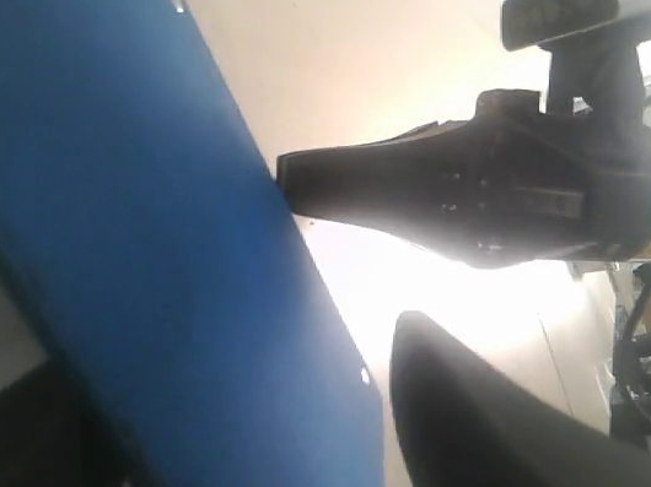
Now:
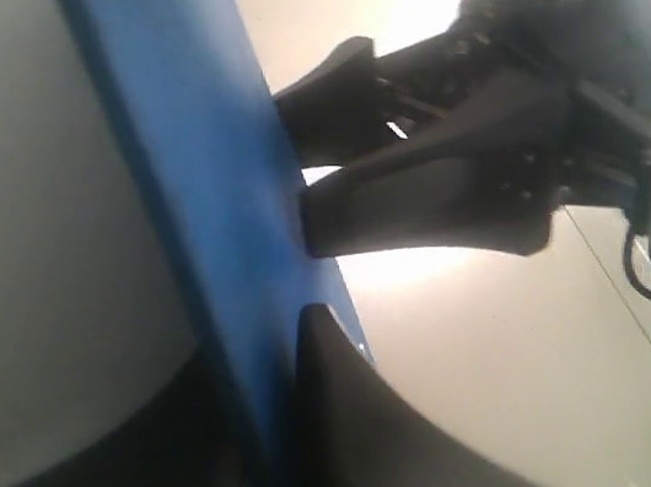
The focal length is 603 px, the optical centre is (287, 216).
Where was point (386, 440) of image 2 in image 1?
on the gripper
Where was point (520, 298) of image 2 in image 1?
hidden
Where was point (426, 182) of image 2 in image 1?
moved
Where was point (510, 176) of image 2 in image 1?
moved
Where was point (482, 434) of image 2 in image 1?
out of view
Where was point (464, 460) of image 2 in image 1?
on the gripper
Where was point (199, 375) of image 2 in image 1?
on the gripper
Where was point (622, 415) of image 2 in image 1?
out of view
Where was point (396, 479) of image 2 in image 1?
on the gripper
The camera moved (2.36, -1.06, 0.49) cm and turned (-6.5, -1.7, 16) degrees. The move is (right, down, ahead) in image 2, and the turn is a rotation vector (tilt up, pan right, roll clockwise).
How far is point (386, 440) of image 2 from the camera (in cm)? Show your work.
In image 1: it moves with the camera, so can't triangulate
Depth by eye ≈ 7.2 cm
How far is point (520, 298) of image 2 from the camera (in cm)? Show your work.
In image 1: hidden, so can't triangulate
Depth by eye ≈ 48.7 cm
